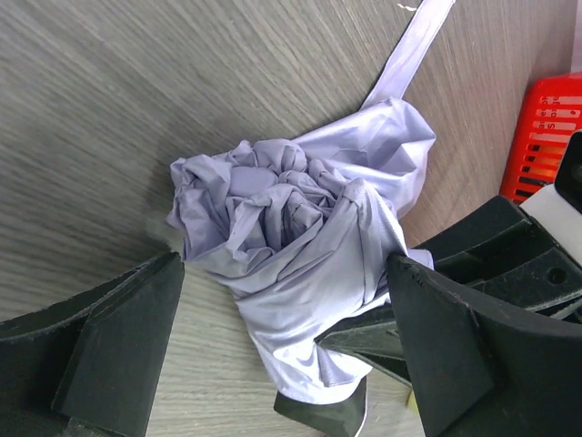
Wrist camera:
A hand reaching in from which edge of the photo is less likely to knock the red basket at (550, 117), right or left?
left
Splitting the photo down the middle, which half would be wrong to throw away if the part of the red basket at (550, 117) is needed, left or right?
right
If the gripper swept sideways toward the pale closing strap at (401, 67), which of its sides, right or left, would the gripper reach first, as seen from the camera?
left
To centre the pale closing strap at (401, 67) in the shot, which way should the camera pan, right or left?
right
